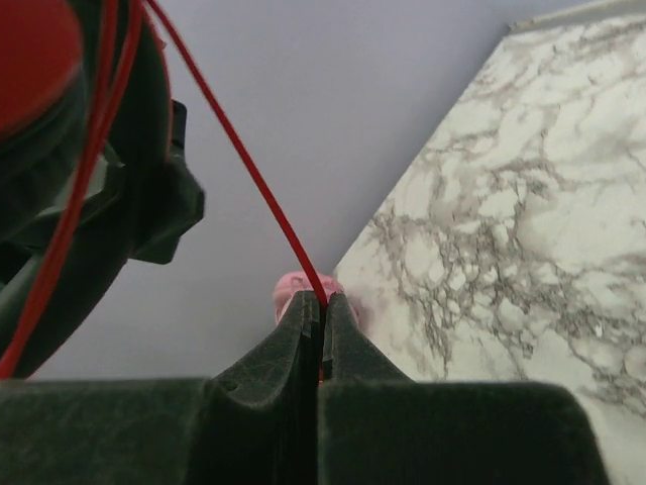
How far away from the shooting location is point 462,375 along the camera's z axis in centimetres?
39.6

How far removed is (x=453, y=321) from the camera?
443 mm

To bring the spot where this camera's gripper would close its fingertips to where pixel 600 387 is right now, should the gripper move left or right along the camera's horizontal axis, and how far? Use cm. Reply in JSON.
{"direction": "right", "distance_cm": 18.9}

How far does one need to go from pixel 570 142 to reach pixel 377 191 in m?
0.38

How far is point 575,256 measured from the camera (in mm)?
360

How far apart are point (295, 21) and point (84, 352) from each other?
2.168ft

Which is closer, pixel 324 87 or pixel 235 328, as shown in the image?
pixel 324 87

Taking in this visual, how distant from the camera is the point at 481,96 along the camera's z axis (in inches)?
25.45

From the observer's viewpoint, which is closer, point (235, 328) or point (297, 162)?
point (297, 162)

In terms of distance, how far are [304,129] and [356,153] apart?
9.9 cm

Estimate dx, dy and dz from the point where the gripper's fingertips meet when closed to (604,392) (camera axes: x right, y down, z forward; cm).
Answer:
(18.9, 8.2, 13.5)

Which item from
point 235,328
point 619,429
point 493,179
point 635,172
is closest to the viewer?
point 619,429

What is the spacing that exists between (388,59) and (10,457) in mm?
767

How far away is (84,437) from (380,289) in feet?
1.90

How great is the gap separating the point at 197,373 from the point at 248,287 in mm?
200

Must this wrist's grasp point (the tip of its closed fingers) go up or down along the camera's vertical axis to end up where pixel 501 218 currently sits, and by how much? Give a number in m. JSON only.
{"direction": "up", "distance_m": 0.045}

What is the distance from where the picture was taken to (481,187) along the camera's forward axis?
20.69 inches

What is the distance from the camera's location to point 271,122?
71.6 cm

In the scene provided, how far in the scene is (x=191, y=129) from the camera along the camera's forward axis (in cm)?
69.6

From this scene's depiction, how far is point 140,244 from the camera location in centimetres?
22.2

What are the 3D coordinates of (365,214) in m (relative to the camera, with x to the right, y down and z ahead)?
(0.079, -0.050, 0.795)

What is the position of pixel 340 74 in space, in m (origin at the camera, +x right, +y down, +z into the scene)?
(0.030, -0.273, 0.712)

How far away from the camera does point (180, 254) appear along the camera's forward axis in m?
0.76

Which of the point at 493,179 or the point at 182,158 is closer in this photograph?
the point at 182,158

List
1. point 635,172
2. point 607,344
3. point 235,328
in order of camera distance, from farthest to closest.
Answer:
point 235,328 → point 635,172 → point 607,344

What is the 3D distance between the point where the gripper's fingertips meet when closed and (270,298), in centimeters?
68.0

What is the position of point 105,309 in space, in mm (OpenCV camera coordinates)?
(-373, 115, 764)
